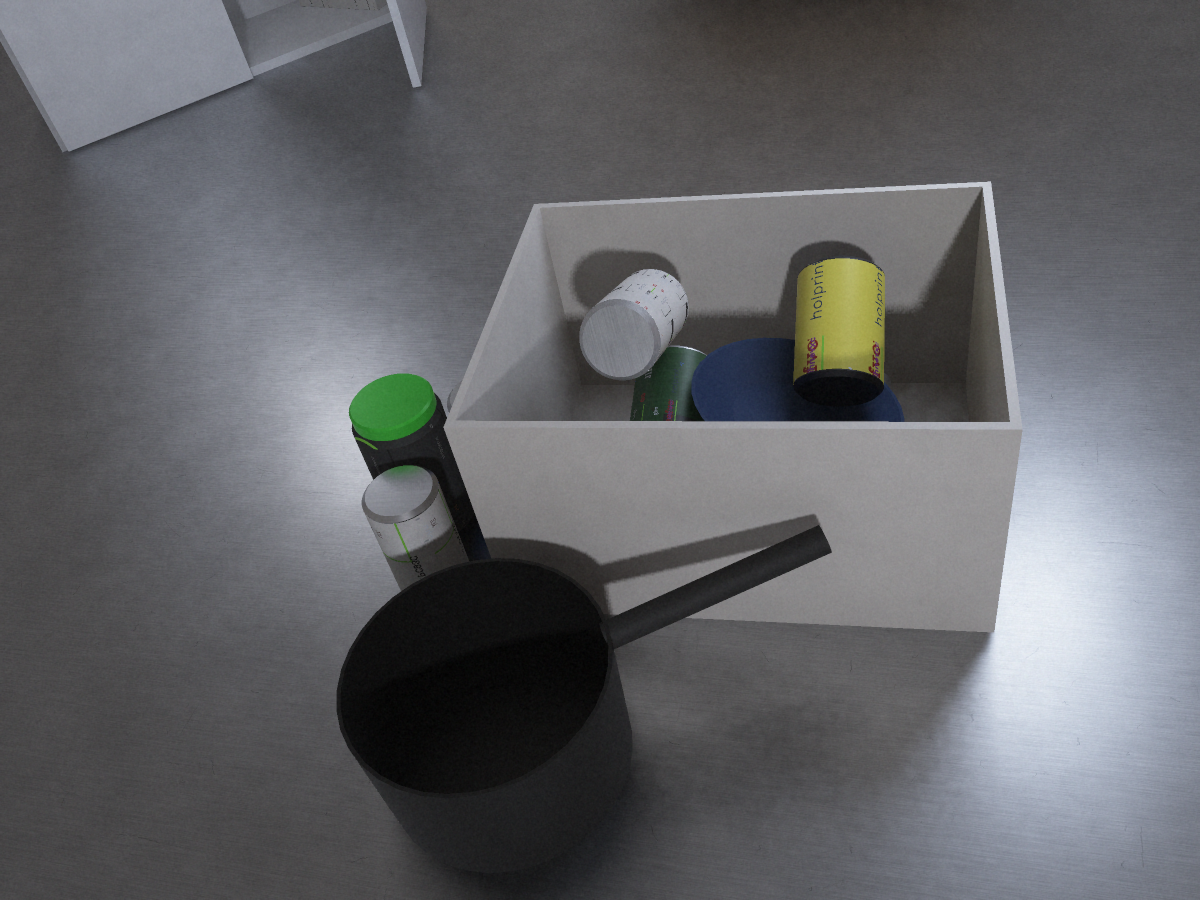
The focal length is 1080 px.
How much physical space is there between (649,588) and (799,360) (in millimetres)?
226

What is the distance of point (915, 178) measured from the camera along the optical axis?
4.346ft

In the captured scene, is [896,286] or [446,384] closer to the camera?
[896,286]

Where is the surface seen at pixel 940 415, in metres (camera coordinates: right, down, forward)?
(0.322, -0.033, 1.025)

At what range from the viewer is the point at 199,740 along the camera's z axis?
0.903 meters

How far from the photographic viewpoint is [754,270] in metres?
1.003

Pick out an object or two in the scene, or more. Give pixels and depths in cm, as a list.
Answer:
- can (412, 523): 88.4 cm

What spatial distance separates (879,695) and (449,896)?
13.79 inches

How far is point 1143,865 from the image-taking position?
0.706 metres

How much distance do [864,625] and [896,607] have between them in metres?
0.035

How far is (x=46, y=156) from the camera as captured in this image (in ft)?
5.926

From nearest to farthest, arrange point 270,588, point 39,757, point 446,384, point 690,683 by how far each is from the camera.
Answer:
point 690,683 < point 39,757 < point 270,588 < point 446,384

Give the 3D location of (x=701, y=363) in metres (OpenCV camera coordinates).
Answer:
(0.087, -0.074, 0.930)

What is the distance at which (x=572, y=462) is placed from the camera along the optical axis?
79.9 cm

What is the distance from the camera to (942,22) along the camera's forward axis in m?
1.609

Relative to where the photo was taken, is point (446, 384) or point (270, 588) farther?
point (446, 384)

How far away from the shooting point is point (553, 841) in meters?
0.762

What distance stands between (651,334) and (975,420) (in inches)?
12.34
